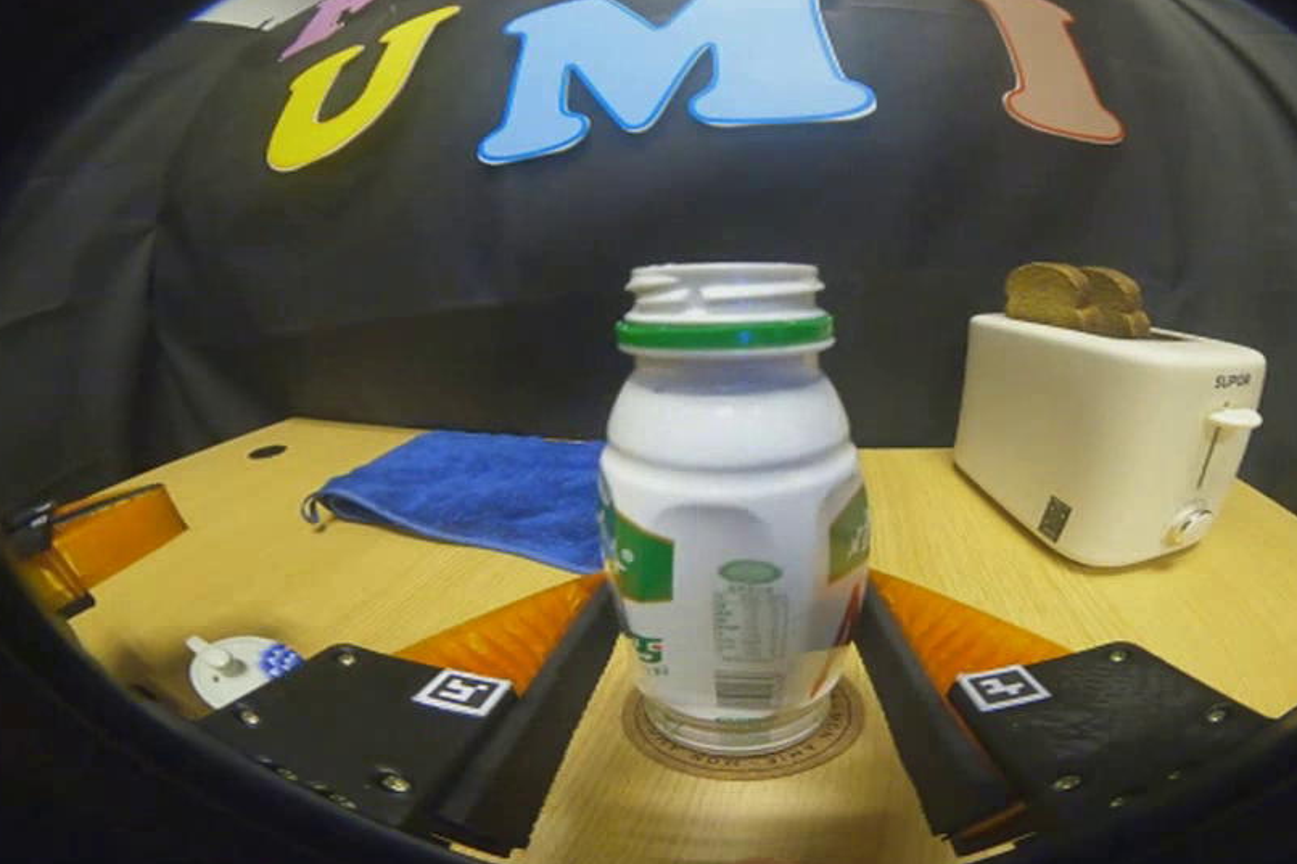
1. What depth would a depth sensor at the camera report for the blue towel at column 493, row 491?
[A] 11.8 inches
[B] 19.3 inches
A
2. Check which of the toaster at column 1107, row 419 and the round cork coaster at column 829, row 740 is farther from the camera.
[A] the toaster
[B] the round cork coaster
A
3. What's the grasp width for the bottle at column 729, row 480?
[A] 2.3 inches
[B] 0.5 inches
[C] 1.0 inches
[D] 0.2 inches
A
